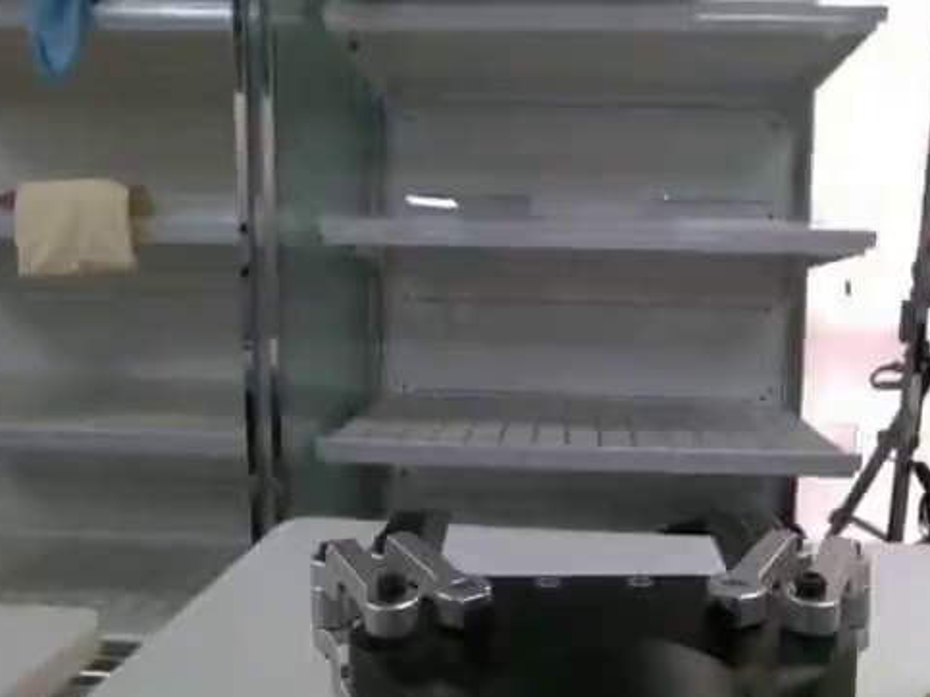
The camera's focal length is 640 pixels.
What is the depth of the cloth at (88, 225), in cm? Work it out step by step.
Real size ≈ 18.4 cm
Opposite edges: (16, 230), (129, 223)
Size in the image = √((129 - 16)² + (230 - 223)²) = 113 px
Depth = focal length × real size / size in the image = 640 × 18.4 / 113 = 104.2 cm
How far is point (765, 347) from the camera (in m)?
1.381
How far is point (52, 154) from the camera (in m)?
1.385
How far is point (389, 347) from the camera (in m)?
1.402
